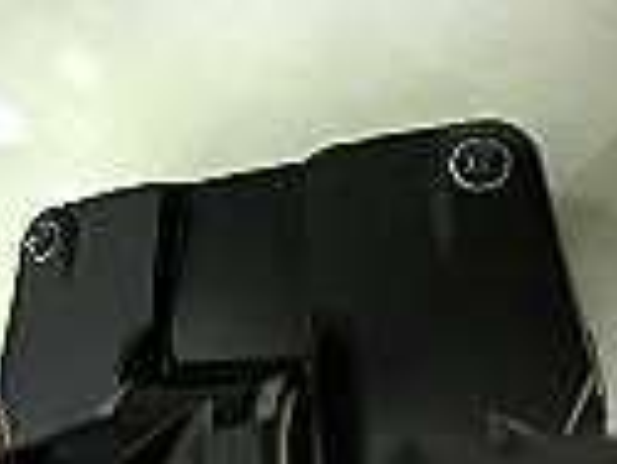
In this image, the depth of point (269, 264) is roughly 19.9 in.
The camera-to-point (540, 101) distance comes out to 28.2 in.
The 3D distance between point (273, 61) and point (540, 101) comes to 18.8 in.
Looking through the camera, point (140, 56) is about 38.3 in away.
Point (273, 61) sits 34.3 in from the camera.
